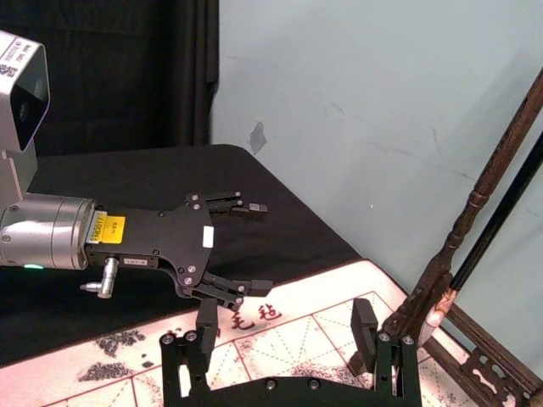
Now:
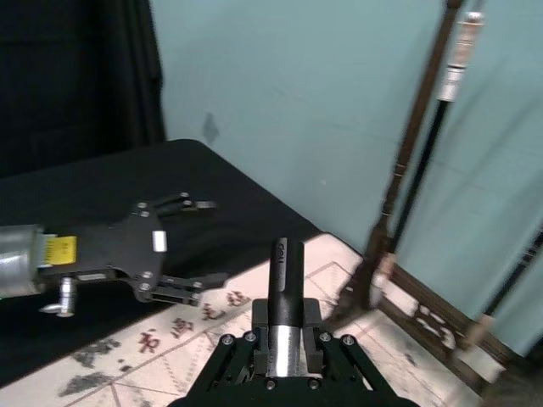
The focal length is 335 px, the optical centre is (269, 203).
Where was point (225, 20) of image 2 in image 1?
[293, 33]
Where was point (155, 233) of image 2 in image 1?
[205, 228]
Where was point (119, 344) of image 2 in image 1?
[144, 338]
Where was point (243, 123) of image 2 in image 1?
[294, 136]
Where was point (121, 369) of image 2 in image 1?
[143, 364]
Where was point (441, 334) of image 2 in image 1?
[502, 393]
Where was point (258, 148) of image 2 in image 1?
[305, 163]
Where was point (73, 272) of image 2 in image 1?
[119, 253]
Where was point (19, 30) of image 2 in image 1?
[95, 21]
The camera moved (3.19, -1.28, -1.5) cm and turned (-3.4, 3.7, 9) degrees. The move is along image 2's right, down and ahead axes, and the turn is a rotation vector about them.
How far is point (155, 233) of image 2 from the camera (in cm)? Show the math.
Same point in image 1: (205, 228)
Lens distortion: small
Corrected for the turn = (205, 228) rotated by (3.4, -3.7, -9) degrees = (186, 220)
Disparity in x = 186 − 155 = 31 px
Pixels from centre = 186 − 269 = -83 px
Depth = (focal length × move right − pixels from centre × move ahead) / disparity = (335 × 3.19 − (-83) × (-1.5)) / 31 = (1068.65 − 124.5) / 31 = 944.15 / 31 = 30.5 cm
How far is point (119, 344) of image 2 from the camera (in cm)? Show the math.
Same point in image 1: (144, 338)
Lens distortion: small
Corrected for the turn = (144, 338) rotated by (3.4, -3.7, -9) degrees = (144, 338)
Disparity in x = 144 − 119 = 25 px
Pixels from centre = 144 − 269 = -125 px
Depth = (focal length × move right − pixels from centre × move ahead) / disparity = (335 × 3.19 − (-125) × (-1.5)) / 25 = (1068.65 − 187.5) / 25 = 881.15 / 25 = 35.2 cm
